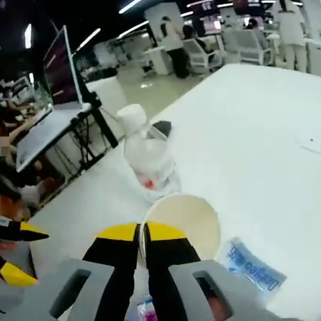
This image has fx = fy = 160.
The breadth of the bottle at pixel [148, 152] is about 5.9 centimeters.
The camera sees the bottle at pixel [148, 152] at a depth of 18.6 centimeters.
